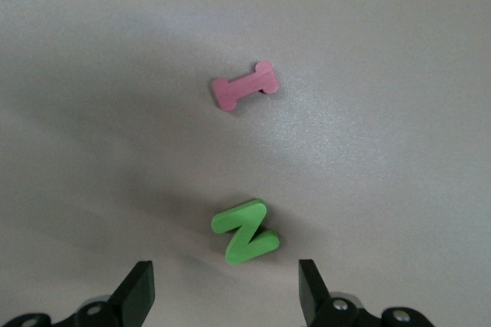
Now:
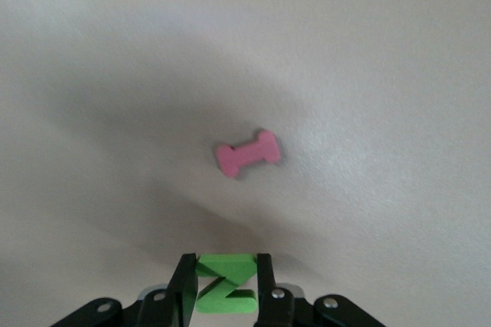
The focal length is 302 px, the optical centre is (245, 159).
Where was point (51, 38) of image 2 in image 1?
out of view
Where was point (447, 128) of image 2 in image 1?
[444, 52]
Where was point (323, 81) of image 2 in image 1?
[318, 8]
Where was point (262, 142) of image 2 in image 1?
[260, 73]
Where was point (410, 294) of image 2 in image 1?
[411, 224]
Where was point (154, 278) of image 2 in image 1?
[155, 225]
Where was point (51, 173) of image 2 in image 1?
[36, 120]
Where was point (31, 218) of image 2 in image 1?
[18, 171]
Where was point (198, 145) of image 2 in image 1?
[193, 81]
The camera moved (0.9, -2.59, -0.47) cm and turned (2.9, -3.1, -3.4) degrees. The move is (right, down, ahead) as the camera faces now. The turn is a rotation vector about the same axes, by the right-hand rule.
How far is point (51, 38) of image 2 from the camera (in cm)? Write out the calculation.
Same point in image 1: out of view, so can't triangulate
Depth ≈ 15.7 cm
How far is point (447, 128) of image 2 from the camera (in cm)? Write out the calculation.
Same point in image 1: (444, 52)
Lens distortion: small
With the camera's turn undone = (444, 52) rotated by (-2.9, 3.1, 3.4) degrees = (471, 78)
Parallax in y = 78 - 128 = -50 px
Pixels from centre = 78 - 159 = -81 px
Depth = (focal length × move down - pixels from centre × move ahead) / parallax = (302 × (-2.59) - (-81) × (-0.47)) / (-50) = (-782.18 - 38.07) / (-50) = -820.25 / (-50) = 16.4 cm
